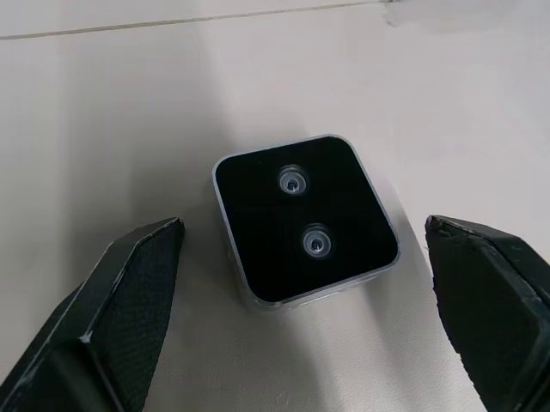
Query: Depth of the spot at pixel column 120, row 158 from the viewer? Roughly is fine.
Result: 12 centimeters or so.
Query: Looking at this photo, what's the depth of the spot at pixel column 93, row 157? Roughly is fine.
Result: Maybe 12 centimeters.
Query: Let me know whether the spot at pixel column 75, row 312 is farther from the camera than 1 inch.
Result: yes
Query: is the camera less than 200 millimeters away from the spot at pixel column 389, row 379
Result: yes
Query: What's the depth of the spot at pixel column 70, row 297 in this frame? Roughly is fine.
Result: Roughly 6 centimeters.
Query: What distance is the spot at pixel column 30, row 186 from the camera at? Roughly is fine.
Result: About 11 centimeters from the camera.
